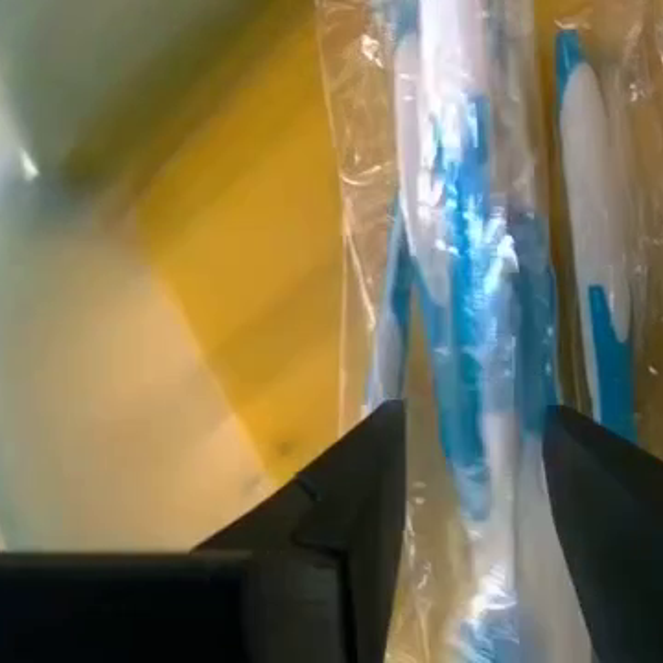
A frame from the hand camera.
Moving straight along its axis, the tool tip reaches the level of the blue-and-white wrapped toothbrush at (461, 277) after 1.7 cm.
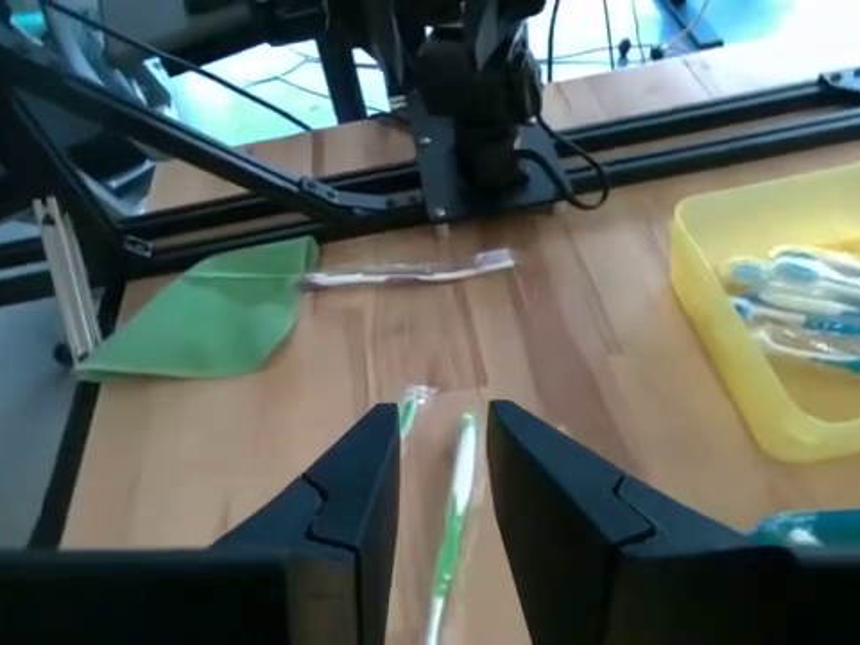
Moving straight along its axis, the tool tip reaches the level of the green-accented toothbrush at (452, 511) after 20.7 cm.
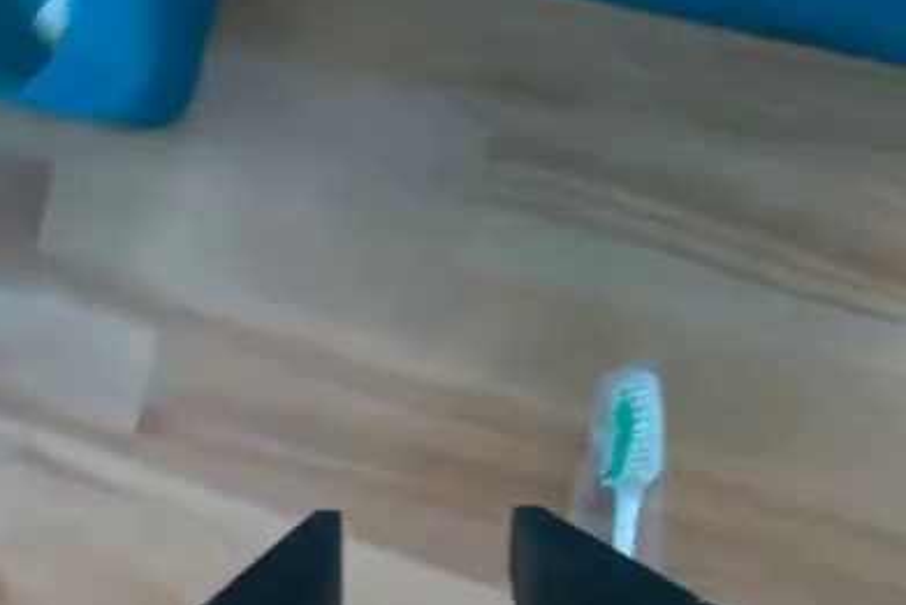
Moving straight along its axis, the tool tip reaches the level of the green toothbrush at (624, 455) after 8.7 cm.
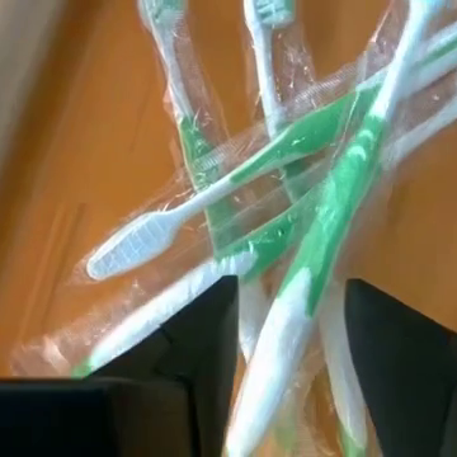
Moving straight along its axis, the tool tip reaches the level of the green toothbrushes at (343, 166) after 2.2 cm.
